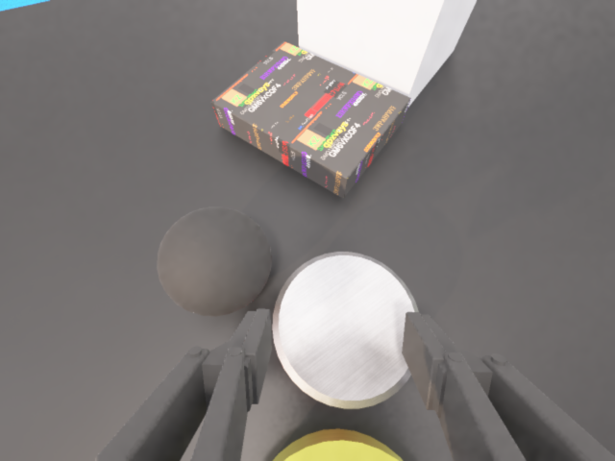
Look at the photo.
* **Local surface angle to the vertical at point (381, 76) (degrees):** 0°
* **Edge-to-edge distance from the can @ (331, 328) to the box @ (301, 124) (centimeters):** 6 centimetres
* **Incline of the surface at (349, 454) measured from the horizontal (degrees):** 0°
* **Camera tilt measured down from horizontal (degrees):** 65°
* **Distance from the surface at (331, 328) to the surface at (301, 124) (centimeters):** 16 centimetres
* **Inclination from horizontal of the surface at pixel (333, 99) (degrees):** 0°
